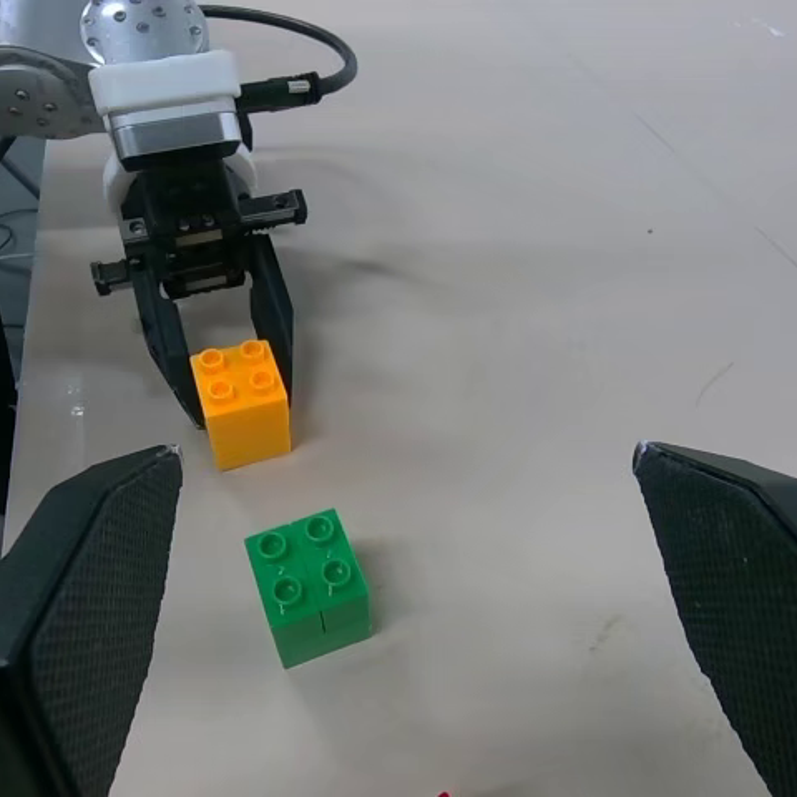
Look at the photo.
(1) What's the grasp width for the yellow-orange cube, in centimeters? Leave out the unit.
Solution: 2.9
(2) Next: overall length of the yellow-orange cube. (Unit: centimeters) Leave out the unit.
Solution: 4.4
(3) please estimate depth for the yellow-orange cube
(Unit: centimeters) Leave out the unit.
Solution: 23.7
